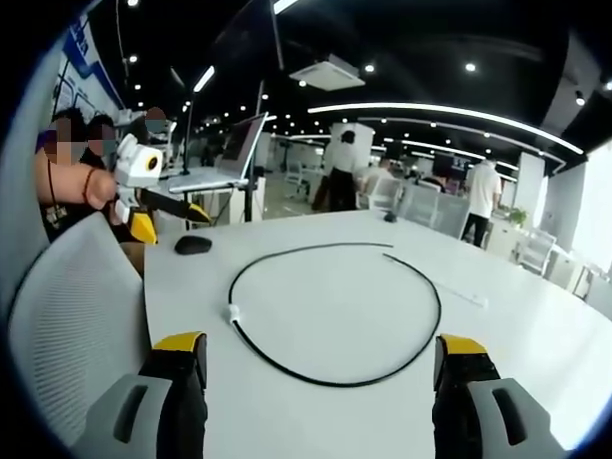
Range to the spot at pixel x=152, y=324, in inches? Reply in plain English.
The depth is 9.2 in.

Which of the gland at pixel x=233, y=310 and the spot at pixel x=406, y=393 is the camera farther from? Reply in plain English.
The gland at pixel x=233, y=310 is further.

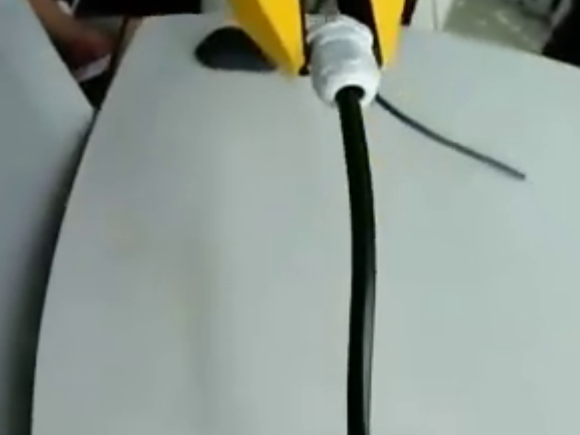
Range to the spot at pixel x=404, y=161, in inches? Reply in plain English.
The depth is 14.1 in.

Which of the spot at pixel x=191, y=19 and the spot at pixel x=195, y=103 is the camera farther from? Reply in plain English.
The spot at pixel x=191, y=19 is further.

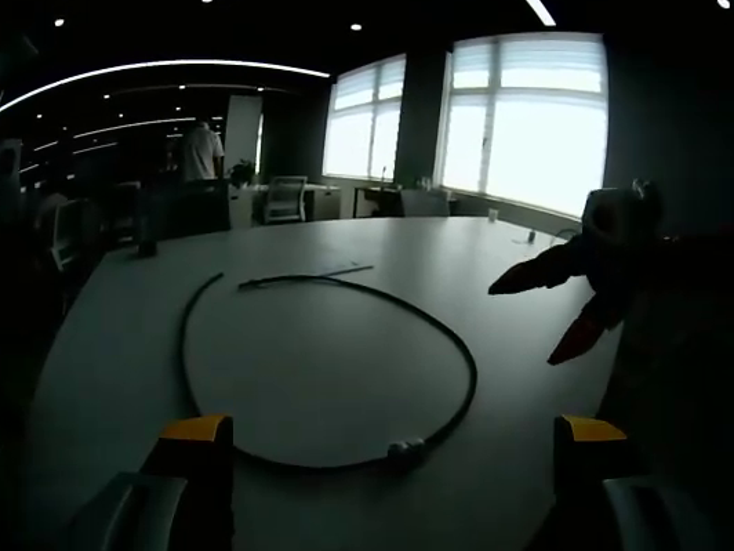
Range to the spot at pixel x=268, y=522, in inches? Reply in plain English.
The depth is 5.9 in.

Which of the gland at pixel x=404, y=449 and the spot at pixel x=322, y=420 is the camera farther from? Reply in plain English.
The spot at pixel x=322, y=420 is further.

